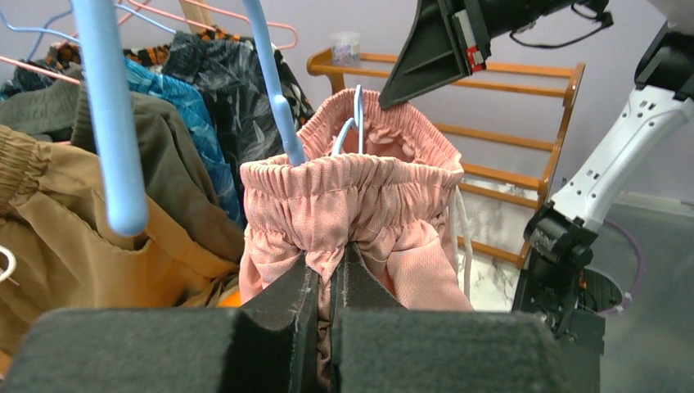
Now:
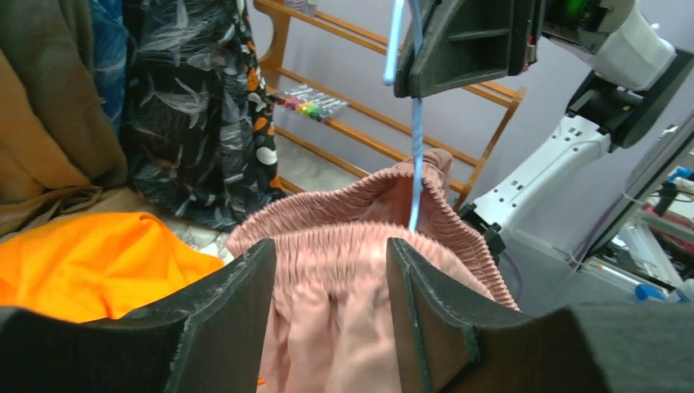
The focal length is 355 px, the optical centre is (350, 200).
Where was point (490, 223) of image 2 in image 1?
[572, 218]
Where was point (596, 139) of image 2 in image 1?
[674, 108]
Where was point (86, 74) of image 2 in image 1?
[214, 207]
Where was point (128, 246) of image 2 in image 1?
hidden
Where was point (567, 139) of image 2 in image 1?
[640, 115]
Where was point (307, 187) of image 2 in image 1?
hidden
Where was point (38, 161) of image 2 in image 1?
[203, 266]
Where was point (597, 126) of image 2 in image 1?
[672, 93]
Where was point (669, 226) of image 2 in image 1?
out of view
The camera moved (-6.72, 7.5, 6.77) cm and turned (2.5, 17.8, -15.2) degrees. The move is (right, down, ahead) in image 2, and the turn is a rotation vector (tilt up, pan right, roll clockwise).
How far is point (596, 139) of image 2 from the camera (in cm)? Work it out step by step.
In image 1: (674, 108)
Lens distortion: small
Without the rotation = (674, 108) rotated by (-2.5, -17.8, 15.2) degrees = (520, 198)
Disparity in x = 520 - 596 = -76 px
Pixels from centre = 520 - 350 = 170 px
Depth = (focal length * move right - pixels from centre * move ahead) / disparity = (355 * (-6.72) - 170 * 6.77) / (-76) = (-2385.6 - 1150.9) / (-76) = -3536.5 / (-76) = 46.5 cm
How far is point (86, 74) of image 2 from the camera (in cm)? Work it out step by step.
In image 1: (214, 207)
Lens distortion: small
Without the rotation = (214, 207) rotated by (-2.5, -17.8, 15.2) degrees = (68, 166)
Disparity in y = 166 - 74 = 92 px
Pixels from centre = 166 - 200 = -34 px
Depth = (focal length * move down - pixels from centre * move ahead) / disparity = (355 * 7.5 - (-34) * 6.77) / 92 = (2662.5 - (-230.18)) / 92 = 2892.68 / 92 = 31.4 cm
